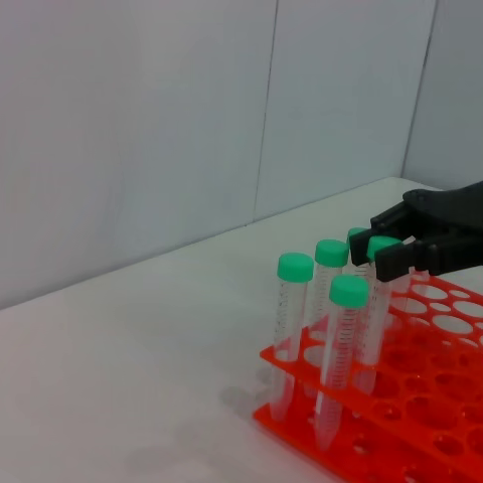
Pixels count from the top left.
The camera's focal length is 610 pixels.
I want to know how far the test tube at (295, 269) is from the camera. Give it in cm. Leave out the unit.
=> 33.6
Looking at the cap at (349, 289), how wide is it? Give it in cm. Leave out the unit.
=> 1.9
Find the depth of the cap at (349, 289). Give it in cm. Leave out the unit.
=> 31.7
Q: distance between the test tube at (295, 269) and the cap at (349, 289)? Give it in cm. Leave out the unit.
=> 3.5
